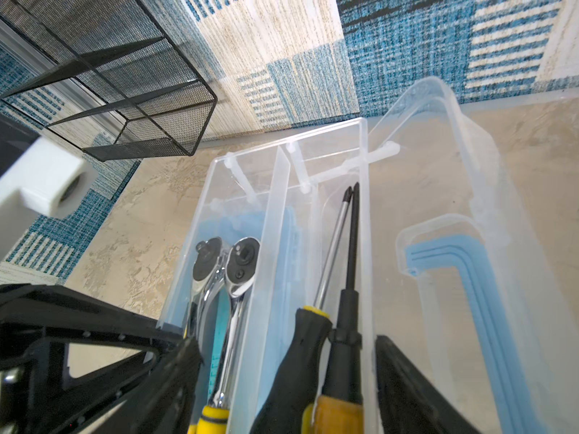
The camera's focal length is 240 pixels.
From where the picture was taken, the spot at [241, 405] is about 10.9cm away.
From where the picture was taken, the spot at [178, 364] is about 7.8cm away.
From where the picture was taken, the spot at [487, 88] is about 32.0cm away.
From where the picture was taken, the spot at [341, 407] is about 8.2cm away.
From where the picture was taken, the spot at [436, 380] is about 20.6cm away.
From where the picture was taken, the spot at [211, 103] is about 44.2cm away.
